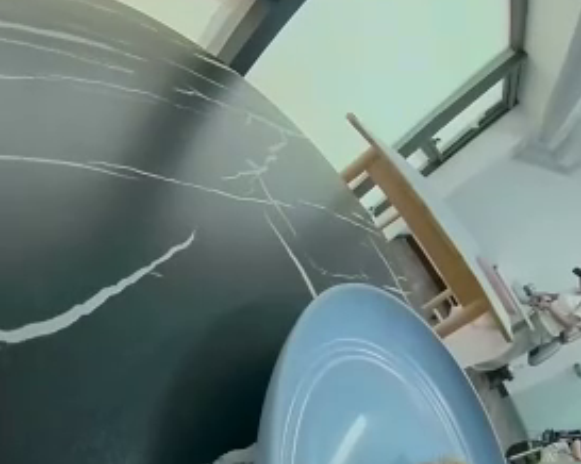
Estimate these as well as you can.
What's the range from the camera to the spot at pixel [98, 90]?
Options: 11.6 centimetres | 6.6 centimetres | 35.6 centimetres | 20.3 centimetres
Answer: 20.3 centimetres
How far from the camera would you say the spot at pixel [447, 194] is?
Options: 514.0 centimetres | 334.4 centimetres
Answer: 334.4 centimetres
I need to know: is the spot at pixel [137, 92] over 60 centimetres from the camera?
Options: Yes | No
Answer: No
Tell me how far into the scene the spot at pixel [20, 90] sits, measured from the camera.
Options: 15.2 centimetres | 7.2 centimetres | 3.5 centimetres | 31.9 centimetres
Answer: 15.2 centimetres
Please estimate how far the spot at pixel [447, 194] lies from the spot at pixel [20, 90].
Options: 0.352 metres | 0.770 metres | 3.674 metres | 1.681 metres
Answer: 3.674 metres
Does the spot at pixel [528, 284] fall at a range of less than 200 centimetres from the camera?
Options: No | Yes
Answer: No
